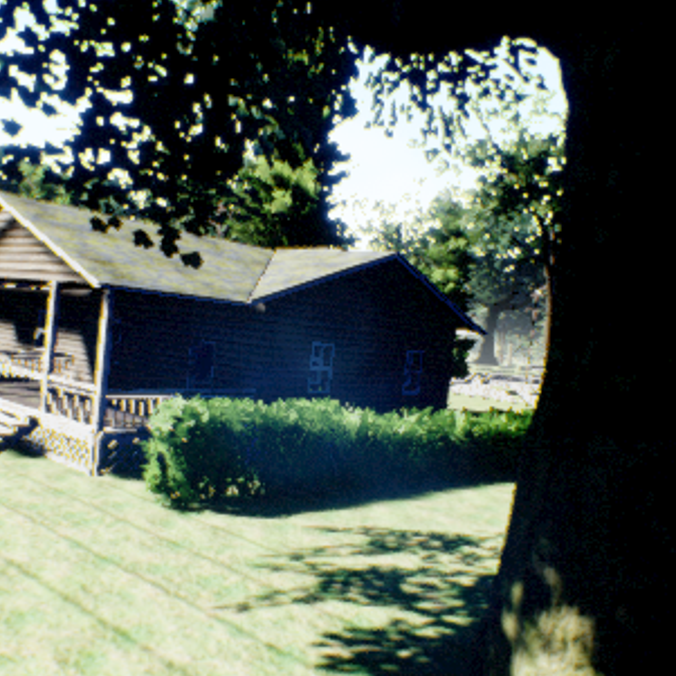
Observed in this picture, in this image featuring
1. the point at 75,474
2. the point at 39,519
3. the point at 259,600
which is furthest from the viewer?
the point at 75,474

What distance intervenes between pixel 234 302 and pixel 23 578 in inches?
387

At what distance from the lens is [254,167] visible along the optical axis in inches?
1507

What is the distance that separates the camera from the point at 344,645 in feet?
29.6

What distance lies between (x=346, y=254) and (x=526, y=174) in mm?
29948

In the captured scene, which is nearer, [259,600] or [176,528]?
[259,600]

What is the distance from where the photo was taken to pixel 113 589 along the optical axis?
32.7 ft

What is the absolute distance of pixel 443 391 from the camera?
27.7 metres

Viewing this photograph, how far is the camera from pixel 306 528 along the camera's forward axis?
14185mm

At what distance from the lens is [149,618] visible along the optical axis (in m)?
9.15

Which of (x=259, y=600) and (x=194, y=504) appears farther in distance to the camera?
(x=194, y=504)

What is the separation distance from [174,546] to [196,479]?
266 cm

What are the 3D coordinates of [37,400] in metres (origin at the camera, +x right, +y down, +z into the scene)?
(-8.92, 1.87, 20.84)

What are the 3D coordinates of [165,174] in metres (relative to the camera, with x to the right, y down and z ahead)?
(-1.82, -1.70, 7.50)

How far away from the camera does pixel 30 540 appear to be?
38.3 feet

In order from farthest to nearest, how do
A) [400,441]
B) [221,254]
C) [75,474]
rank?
[221,254], [400,441], [75,474]

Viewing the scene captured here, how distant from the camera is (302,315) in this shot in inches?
842

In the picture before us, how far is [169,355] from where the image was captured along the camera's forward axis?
75.4 feet

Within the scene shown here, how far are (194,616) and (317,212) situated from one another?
1189 inches

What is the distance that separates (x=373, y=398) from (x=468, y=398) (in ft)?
101

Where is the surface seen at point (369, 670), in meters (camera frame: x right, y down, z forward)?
(0.36, 3.98, 8.44)

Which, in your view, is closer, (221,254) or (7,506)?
(7,506)

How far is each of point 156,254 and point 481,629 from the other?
1536 cm
